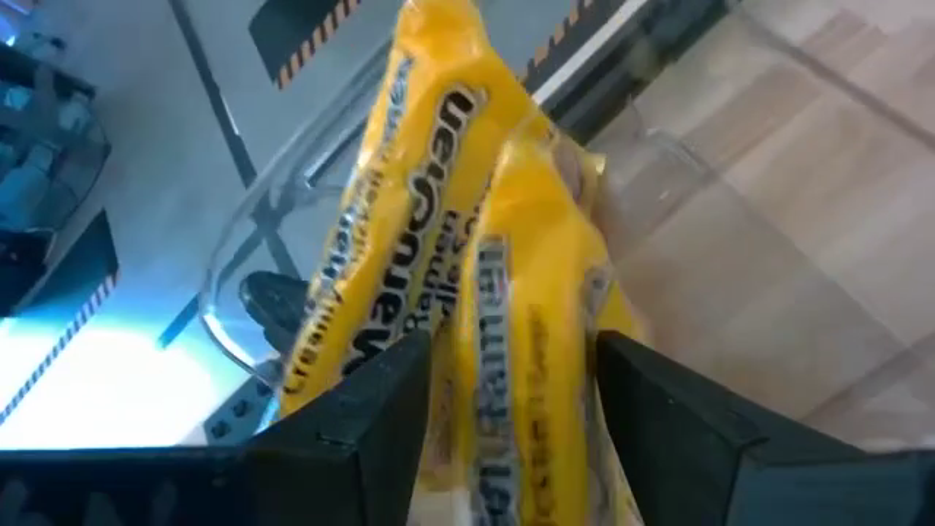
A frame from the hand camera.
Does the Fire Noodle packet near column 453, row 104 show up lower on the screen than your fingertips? No.
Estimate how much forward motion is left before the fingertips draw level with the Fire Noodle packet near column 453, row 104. 3.3 cm.
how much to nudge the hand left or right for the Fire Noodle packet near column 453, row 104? Left: 1.5 cm.
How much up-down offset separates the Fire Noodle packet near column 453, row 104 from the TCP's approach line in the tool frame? Up: 5.3 cm.
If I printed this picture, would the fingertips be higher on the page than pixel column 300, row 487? Yes.
